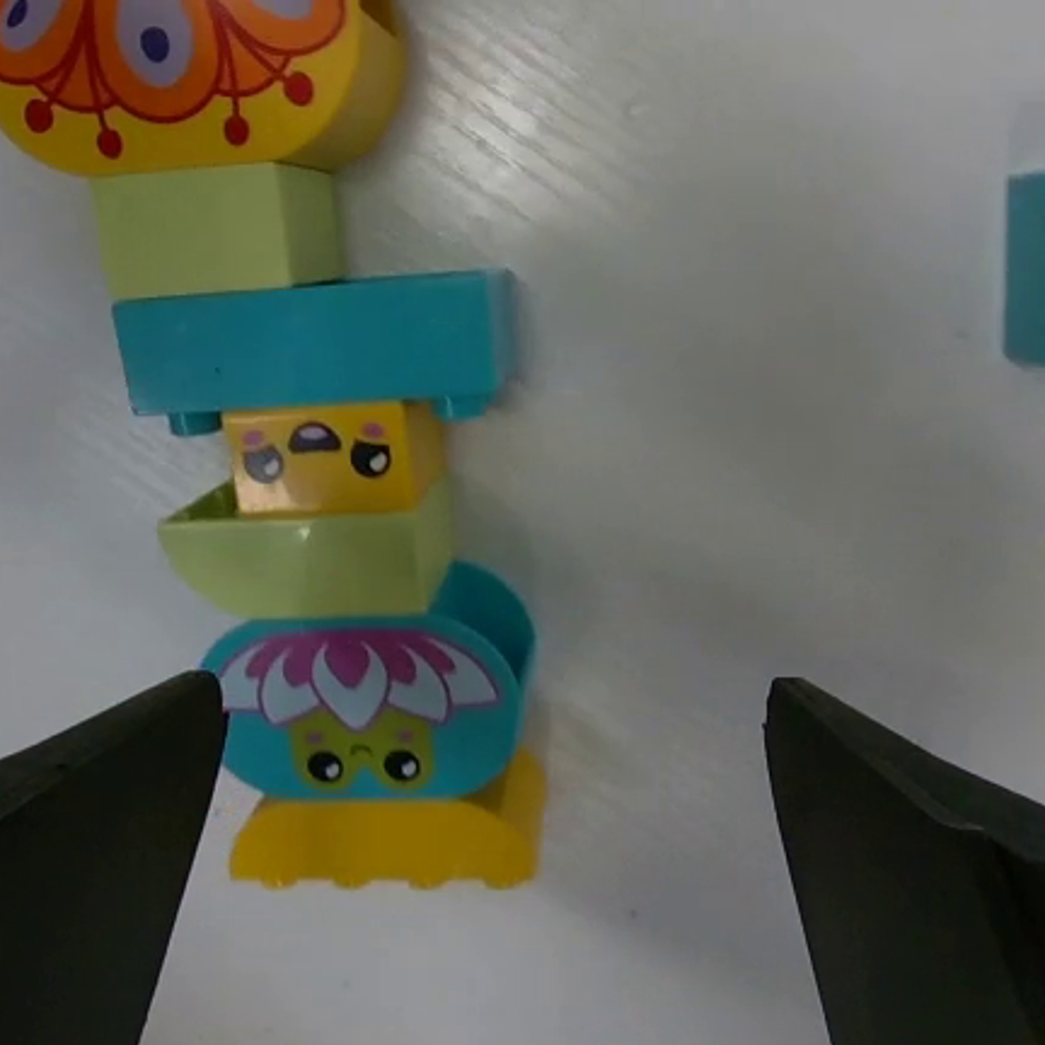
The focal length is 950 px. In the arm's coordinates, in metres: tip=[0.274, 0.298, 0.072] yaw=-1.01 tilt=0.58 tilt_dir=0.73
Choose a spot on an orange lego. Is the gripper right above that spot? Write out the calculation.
Orange lego: pixel (347, 458)
Spot straight below the gripper: (527, 592)
Error right in the image: about -0.027 m
Error up in the image: about 0.034 m
Image right, in the arm's axes = (cos(yaw), sin(yaw)) = (cos(-1.01), sin(-1.01)) = (0.532, -0.847)
Image up, in the arm's axes = (-sin(yaw), cos(yaw)) = (0.847, 0.532)
Move = error right * image right + error up * image up = -0.027 * (0.532, -0.847) + 0.034 * (0.847, 0.532) = (0.014, 0.041) m
New position = tip + move = (0.274, 0.298) + (0.014, 0.041) = (0.288, 0.339) m
Distance to move = sqrt(0.014^2 + 0.041^2) = 0.043 m
Lined up (within 0.02 m)? 0.043 >= 0.02, so no
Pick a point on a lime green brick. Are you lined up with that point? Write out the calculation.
Lime green brick: pixel (228, 228)
Spot straight below the gripper: (527, 592)
Error right in the image: about -0.044 m
Error up in the image: about 0.070 m
Image right, in the arm's axes = (cos(yaw), sin(yaw)) = (cos(-1.01), sin(-1.01)) = (0.532, -0.847)
Image up, in the arm's axes = (-sin(yaw), cos(yaw)) = (0.847, 0.532)
Move = error right * image right + error up * image up = -0.044 * (0.532, -0.847) + 0.070 * (0.847, 0.532) = (0.036, 0.075) m
New position = tip + move = (0.274, 0.298) + (0.036, 0.075) = (0.310, 0.373) m
Distance to move = sqrt(0.036^2 + 0.075^2) = 0.083 m
Lined up (within 0.02 m)? 0.083 >= 0.02, so no
